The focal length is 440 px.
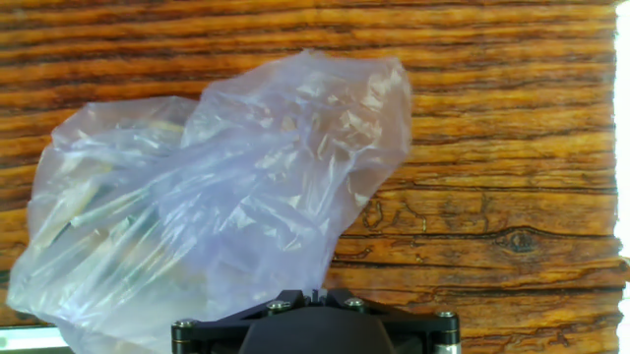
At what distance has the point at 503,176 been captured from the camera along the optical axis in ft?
1.342

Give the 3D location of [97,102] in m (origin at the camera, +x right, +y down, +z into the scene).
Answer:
(-0.190, -0.069, 0.384)

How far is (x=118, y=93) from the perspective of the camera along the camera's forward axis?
39.1 cm

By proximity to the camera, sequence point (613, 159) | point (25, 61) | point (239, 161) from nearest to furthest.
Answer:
point (239, 161)
point (25, 61)
point (613, 159)

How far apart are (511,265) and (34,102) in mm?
452

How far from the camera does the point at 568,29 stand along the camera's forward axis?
1.323ft

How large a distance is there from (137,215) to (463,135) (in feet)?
0.933

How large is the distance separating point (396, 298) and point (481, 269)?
0.084m

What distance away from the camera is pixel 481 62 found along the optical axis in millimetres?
402

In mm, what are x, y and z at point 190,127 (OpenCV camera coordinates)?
(-97, -42, 337)

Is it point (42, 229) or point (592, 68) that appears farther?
point (592, 68)

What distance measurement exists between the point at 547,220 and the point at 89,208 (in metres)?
0.392

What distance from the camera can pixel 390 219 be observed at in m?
0.408

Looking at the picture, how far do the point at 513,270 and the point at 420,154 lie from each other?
0.140 metres

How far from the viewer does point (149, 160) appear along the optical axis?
33.8cm

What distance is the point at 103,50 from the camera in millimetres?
389

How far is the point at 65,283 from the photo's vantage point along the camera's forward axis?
32.0 centimetres

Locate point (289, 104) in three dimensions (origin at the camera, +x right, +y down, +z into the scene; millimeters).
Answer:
(-21, -58, 330)

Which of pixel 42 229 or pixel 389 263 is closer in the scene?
pixel 42 229

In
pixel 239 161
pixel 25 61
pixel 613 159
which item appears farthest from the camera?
pixel 613 159

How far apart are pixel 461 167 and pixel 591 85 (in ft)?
0.459

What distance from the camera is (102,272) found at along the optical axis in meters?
0.320

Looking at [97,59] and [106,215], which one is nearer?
[106,215]
